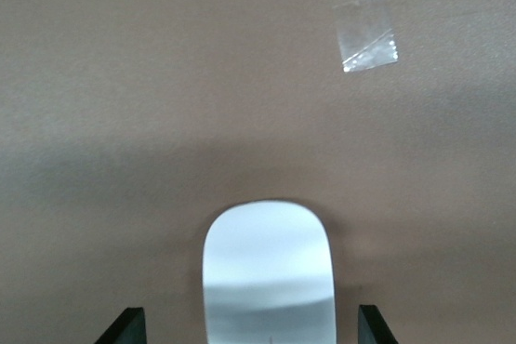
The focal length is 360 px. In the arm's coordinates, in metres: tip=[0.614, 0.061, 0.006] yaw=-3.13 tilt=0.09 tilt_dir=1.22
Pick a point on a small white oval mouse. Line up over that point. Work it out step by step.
Small white oval mouse: at (268, 271)
Spot straight below the gripper: (253, 313)
Error right in the image ~ 0.007 m
Error up in the image ~ 0.020 m
Image right, in the arm's axes = (cos(yaw), sin(yaw)) = (cos(-3.13), sin(-3.13)) = (-1.000, -0.012)
Image up, in the arm's axes = (-sin(yaw), cos(yaw)) = (0.012, -1.000)
Move = error right * image right + error up * image up = 0.007 * (-1.000, -0.012) + 0.020 * (0.012, -1.000) = (-0.007, -0.020) m
New position = tip + move = (0.614, 0.061) + (-0.007, -0.020) = (0.607, 0.041) m
Length of the move = sqrt((-0.007)**2 + (-0.020)**2) = 0.021 m
Lined up before moving (within 0.02 m)? 0.021 >= 0.02, so no
